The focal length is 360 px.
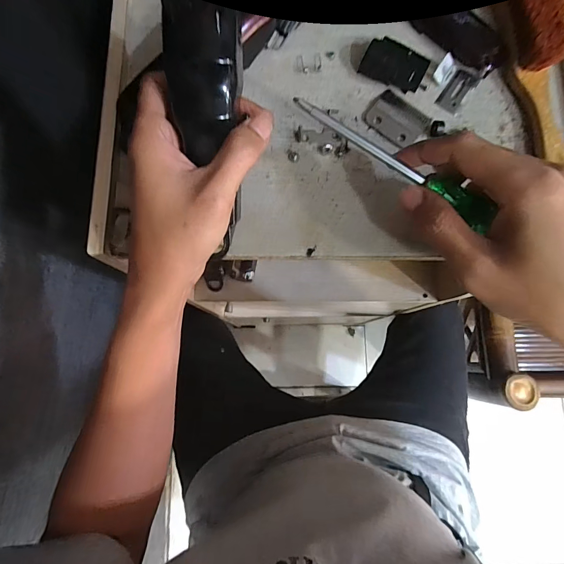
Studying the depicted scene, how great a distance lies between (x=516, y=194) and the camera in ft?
0.62

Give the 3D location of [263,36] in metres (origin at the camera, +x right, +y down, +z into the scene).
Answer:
(-0.015, -0.200, 0.296)

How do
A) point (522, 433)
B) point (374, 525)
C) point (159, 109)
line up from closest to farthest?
point (159, 109), point (374, 525), point (522, 433)

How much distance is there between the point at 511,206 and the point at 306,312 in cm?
65.4

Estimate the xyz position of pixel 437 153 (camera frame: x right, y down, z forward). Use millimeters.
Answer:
(92, -76, 216)

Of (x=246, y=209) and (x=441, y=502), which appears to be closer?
(x=246, y=209)

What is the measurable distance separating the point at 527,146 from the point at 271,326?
920 mm

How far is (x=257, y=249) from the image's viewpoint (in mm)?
290

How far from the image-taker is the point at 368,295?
1.853 feet

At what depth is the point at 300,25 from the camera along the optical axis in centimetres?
32.0

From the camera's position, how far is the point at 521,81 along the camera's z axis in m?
0.29

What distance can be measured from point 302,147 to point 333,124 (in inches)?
2.80

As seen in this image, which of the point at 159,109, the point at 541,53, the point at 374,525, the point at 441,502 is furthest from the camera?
the point at 441,502

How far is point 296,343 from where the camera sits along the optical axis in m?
1.13

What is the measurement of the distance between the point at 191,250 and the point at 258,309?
1.977 feet

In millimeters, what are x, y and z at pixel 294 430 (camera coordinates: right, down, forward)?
(19, 219, 538)

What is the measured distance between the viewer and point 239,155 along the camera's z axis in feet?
0.72

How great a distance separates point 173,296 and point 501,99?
1.020 feet

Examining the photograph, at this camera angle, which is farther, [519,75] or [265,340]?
[265,340]

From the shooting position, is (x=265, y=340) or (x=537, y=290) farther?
(x=265, y=340)

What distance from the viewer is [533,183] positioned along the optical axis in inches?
7.20

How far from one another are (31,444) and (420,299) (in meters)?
0.58

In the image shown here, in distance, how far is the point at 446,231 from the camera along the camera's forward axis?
0.701ft
